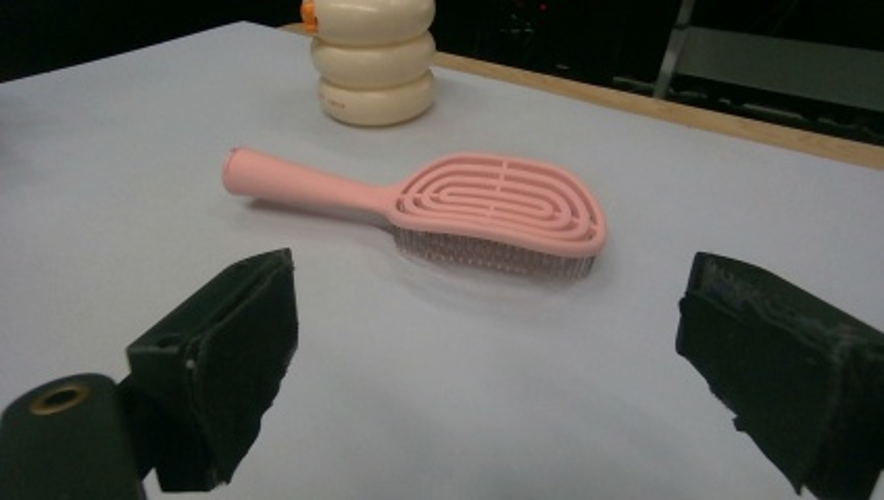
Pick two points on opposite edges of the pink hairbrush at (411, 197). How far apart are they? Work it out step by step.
Real size ≈ 21.9 cm
Opposite edges: (227, 167), (605, 230)
Size in pixels = √((605 − 227)² + (230 − 167)²) = 383 px
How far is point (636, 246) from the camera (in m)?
0.26
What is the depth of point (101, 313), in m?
0.23
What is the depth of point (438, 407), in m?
0.19
